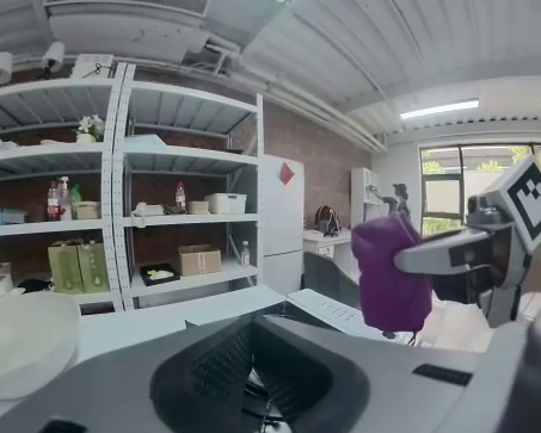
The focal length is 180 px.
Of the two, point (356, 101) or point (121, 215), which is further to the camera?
point (356, 101)

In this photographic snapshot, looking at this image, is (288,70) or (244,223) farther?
(288,70)

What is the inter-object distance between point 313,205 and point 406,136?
3.238 metres

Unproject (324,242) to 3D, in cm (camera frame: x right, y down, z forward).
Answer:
(63.3, 30.2, 209.0)

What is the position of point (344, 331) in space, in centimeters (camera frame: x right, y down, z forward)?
(12.1, 17.7, 24.7)

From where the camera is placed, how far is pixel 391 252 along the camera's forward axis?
184 millimetres

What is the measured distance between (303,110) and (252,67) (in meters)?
1.065

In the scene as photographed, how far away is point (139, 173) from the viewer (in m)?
1.336

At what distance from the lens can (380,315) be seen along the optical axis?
19.0 cm

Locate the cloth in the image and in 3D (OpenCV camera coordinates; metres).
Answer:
[393,272], at (0.141, 0.061, 0.183)

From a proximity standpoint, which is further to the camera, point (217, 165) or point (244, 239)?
point (244, 239)

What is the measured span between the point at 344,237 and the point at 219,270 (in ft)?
5.789

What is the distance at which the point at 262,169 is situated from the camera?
136.5 cm

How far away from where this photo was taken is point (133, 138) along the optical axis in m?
0.832

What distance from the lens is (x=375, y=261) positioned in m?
0.196

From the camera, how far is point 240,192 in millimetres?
1630

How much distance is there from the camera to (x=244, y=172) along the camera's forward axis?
1588mm

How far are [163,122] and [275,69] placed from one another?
64.94 inches
